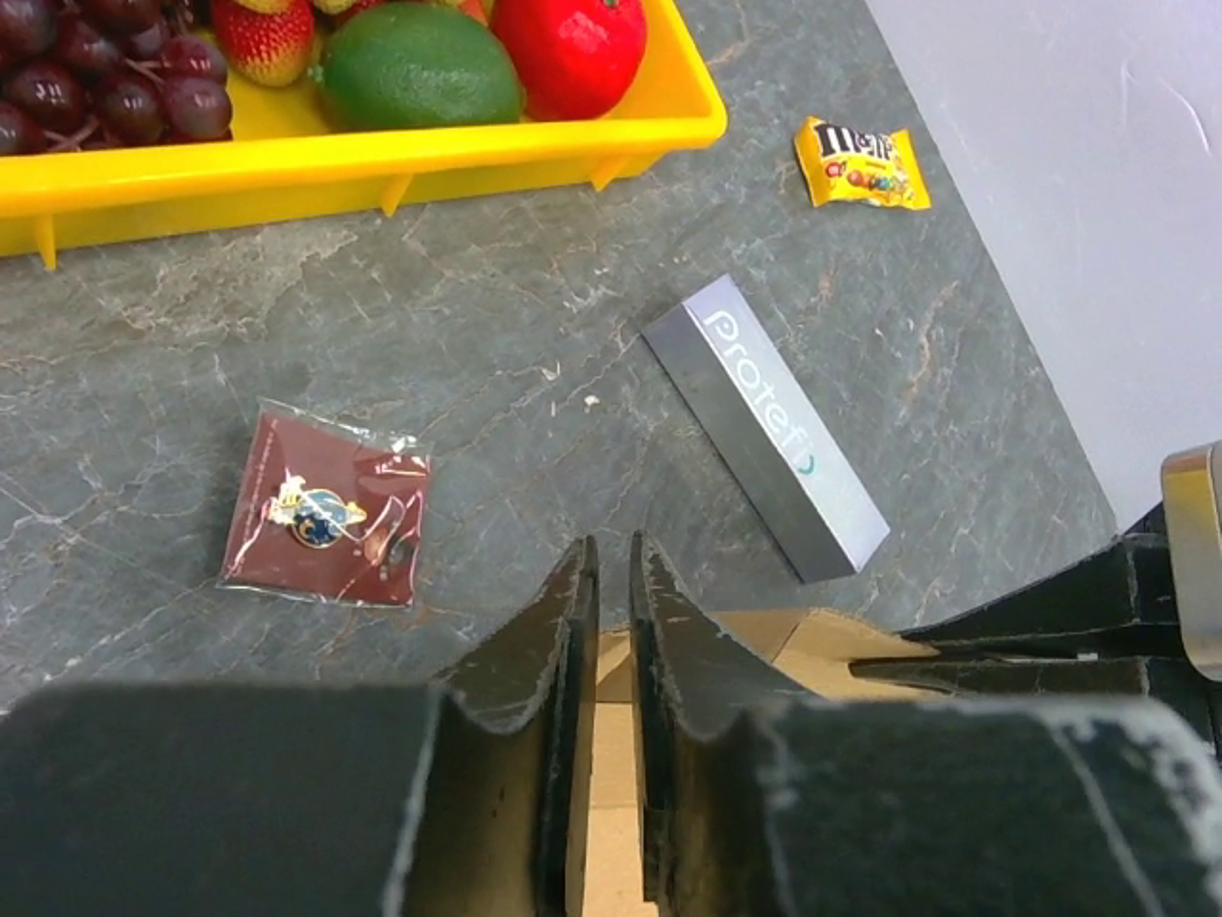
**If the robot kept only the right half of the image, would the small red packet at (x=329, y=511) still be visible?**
no

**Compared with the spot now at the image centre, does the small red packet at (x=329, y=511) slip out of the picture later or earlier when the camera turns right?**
earlier

